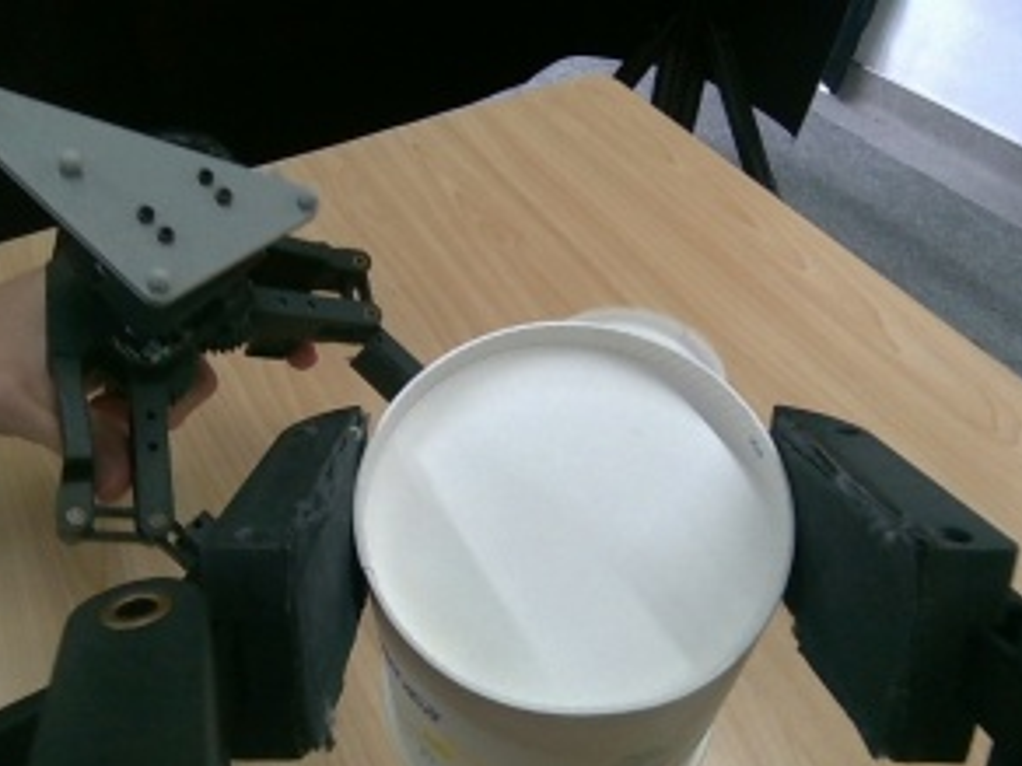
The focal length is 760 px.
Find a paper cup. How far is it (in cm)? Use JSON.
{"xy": [575, 526], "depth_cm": 8.5}
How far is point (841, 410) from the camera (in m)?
0.432
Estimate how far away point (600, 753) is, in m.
0.080
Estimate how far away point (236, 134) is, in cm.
125.3
